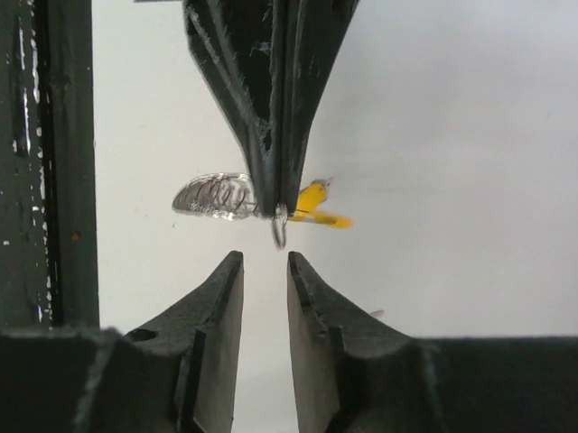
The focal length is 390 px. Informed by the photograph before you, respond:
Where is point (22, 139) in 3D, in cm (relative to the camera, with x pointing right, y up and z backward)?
(-21.8, 6.3, -30.3)

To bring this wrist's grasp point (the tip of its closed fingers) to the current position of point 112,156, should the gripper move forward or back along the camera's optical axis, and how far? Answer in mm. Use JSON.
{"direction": "forward", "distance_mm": 184}

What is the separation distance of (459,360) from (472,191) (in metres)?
0.50

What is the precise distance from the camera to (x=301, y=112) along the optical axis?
0.12 meters

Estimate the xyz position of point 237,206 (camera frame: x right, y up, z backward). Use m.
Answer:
(-0.022, 0.004, -0.164)

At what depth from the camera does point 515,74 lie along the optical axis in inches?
18.36

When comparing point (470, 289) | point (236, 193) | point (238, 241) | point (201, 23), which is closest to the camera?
point (201, 23)

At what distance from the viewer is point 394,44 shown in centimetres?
40.3

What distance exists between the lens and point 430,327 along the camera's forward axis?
516 mm

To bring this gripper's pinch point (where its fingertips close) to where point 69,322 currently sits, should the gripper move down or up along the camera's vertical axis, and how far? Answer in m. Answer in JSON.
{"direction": "down", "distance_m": 0.084}

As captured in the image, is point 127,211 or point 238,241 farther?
point 238,241

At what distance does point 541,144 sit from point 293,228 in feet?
1.14

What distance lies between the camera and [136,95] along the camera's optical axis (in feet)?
1.08

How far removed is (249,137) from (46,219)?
0.28 metres

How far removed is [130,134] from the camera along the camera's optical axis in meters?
0.33

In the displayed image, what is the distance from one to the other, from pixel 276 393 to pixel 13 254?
314 millimetres

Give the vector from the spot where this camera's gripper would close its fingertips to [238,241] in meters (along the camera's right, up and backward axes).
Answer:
(-0.042, -0.008, -0.245)

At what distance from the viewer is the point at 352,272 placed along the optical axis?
17.77 inches

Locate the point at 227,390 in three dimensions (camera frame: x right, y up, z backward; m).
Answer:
(-0.016, -0.043, -0.096)

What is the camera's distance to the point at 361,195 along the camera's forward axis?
43.2cm

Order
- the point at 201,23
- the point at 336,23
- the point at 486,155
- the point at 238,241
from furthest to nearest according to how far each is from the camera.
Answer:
the point at 486,155 > the point at 238,241 > the point at 201,23 > the point at 336,23

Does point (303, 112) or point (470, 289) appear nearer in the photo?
point (303, 112)

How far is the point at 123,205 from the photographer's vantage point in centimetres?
34.6

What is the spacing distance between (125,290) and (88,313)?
43mm

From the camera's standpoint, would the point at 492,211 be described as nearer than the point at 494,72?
No

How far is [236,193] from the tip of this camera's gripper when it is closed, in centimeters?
3.3

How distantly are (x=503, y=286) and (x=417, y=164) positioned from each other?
0.23 meters
